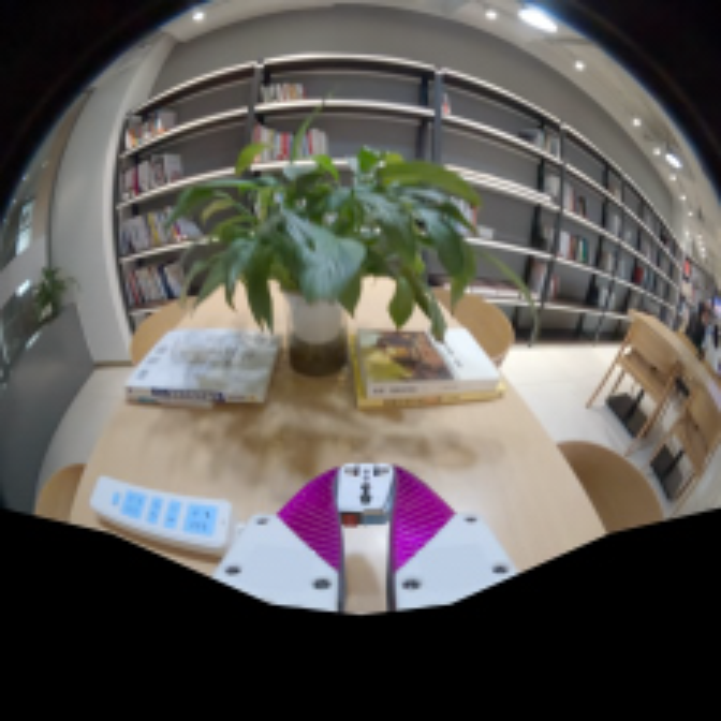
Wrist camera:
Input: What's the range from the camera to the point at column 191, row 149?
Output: 1.21 meters
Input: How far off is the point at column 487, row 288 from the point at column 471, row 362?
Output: 1.74 meters
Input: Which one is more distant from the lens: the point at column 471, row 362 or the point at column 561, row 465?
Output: the point at column 471, row 362
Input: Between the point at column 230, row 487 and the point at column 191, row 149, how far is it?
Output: 2.11 meters
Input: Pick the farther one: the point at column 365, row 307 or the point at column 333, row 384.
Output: the point at column 365, row 307
